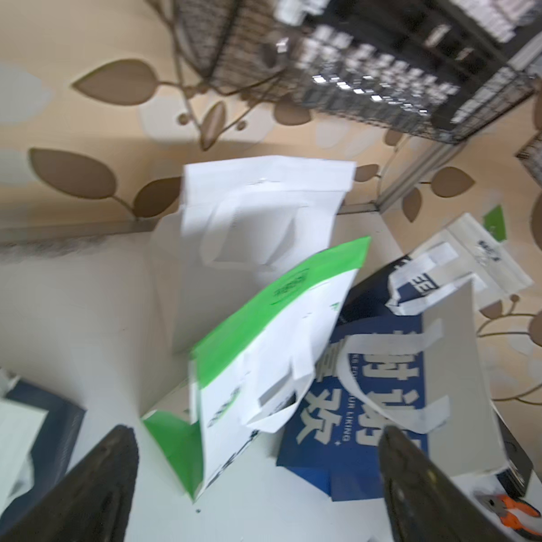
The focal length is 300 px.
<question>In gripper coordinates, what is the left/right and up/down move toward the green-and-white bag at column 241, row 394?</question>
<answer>Left 1.3 centimeters, then down 11.2 centimeters</answer>
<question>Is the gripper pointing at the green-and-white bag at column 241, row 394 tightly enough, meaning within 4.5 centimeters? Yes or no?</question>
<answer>No</answer>
